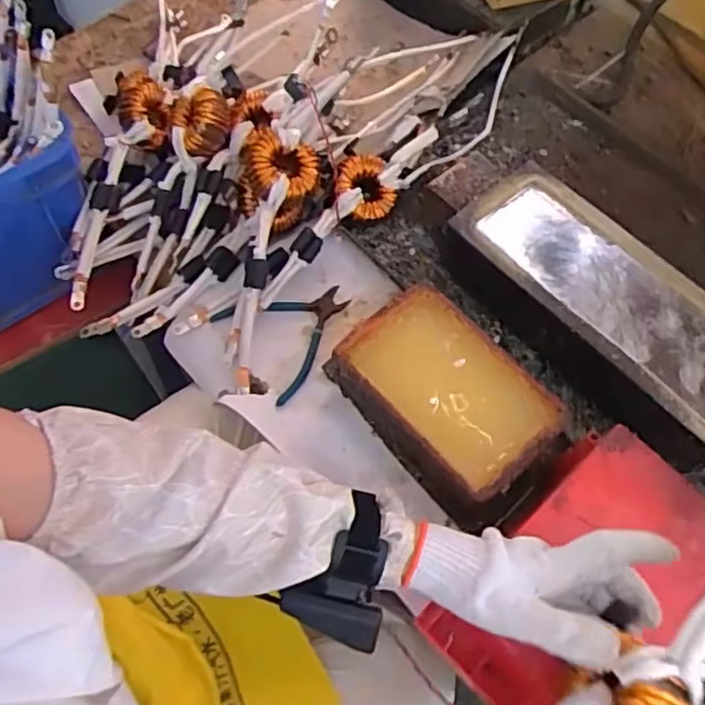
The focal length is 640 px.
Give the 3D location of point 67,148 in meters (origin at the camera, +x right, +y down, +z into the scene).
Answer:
(-0.288, -0.206, 0.651)

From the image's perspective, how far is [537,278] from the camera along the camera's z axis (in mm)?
651

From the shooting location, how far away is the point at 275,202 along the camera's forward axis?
2.276ft

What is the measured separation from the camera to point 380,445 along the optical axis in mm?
642

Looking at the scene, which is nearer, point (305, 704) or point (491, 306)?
point (305, 704)

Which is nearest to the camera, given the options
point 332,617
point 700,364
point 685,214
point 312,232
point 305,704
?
point 332,617

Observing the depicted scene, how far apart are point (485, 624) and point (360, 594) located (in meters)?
0.085

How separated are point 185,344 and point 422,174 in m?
0.343

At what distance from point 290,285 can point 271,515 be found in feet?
1.252

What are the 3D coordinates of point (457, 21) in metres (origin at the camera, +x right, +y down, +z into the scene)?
(0.153, -0.482, 0.940)

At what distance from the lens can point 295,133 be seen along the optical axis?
0.703m

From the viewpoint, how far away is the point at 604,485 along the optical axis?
518mm

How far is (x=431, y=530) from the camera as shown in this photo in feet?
1.457

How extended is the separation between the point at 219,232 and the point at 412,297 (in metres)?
0.262

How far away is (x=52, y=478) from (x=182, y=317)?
37.8cm

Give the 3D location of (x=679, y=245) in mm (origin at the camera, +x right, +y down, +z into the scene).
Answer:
(408, -134, 805)

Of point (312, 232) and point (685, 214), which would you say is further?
point (685, 214)

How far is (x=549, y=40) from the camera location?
0.984 meters

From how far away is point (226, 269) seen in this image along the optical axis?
72.1 centimetres

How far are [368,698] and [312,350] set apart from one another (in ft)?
1.099

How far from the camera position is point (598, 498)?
20.13 inches

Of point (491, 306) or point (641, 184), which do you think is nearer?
point (491, 306)

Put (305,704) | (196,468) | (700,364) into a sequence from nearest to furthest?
(196,468) < (305,704) < (700,364)
